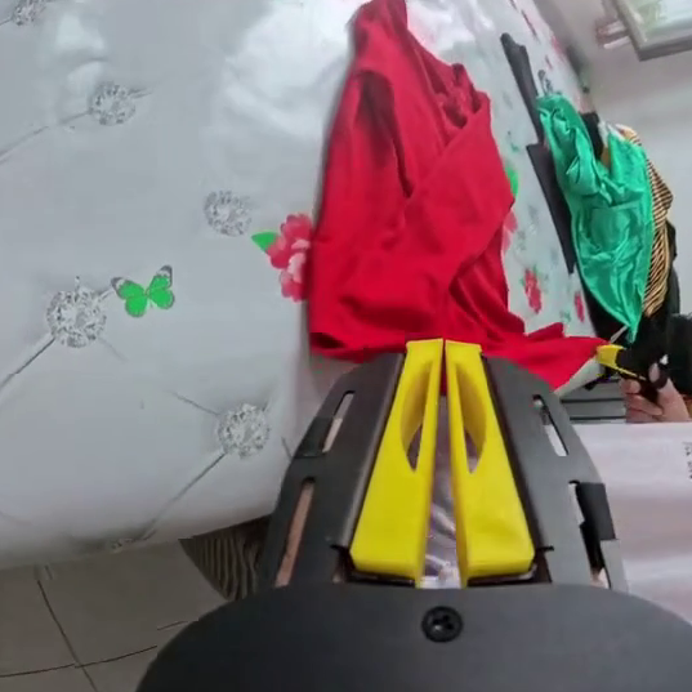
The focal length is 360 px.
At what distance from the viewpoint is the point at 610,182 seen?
2.035 ft

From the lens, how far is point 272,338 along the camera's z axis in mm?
221

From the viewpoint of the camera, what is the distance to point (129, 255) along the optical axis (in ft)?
0.573

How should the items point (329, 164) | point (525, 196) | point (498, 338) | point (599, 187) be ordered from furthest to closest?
point (599, 187), point (525, 196), point (498, 338), point (329, 164)

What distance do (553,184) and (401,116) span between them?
50.6 cm

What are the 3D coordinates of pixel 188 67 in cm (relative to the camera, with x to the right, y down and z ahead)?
(-11.7, -17.6, 19.2)

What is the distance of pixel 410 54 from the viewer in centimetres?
32.2

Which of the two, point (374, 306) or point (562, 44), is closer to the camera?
point (374, 306)

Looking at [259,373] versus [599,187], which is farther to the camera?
[599,187]

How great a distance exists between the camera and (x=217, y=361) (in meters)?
0.198

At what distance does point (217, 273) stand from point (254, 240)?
34 millimetres

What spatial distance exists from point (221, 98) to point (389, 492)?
0.838 ft

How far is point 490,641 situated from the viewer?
0.040 m

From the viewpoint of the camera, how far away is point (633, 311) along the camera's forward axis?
2.289 feet

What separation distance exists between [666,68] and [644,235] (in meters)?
1.502

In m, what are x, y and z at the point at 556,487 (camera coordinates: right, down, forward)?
(0.043, 0.031, 0.064)

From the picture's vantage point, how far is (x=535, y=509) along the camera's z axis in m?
0.061

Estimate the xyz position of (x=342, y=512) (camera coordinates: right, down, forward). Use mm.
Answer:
(-2, 34, 71)

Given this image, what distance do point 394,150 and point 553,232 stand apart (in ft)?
1.493

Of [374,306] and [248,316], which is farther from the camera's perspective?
[374,306]

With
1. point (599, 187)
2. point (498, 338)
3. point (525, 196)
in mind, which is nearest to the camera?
point (498, 338)

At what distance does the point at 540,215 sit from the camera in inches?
21.80

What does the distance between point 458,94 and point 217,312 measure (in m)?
0.429
